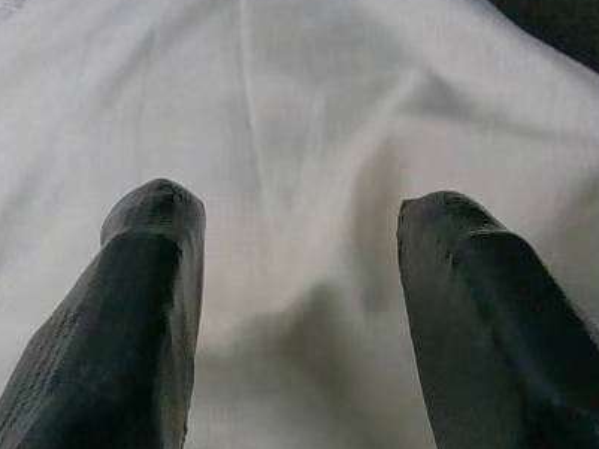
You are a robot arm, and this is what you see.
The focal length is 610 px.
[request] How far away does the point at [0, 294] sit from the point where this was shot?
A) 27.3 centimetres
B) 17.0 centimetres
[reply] B
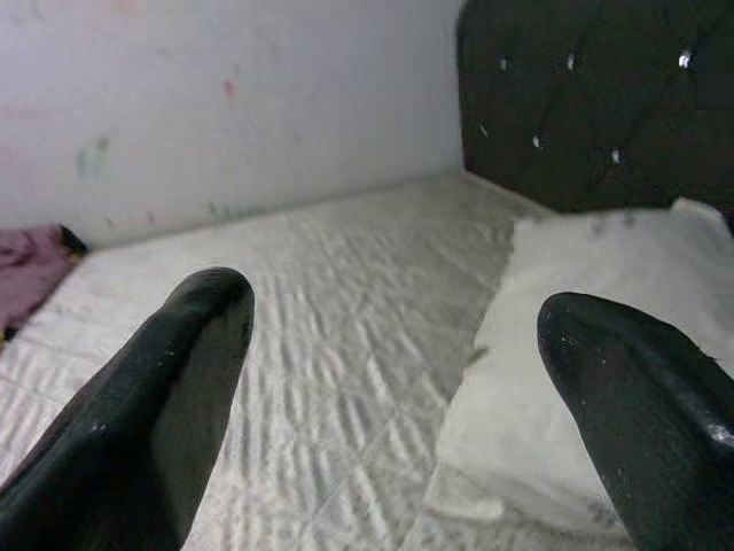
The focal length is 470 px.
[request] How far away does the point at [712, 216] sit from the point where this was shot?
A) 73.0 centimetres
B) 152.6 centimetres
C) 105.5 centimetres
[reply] A
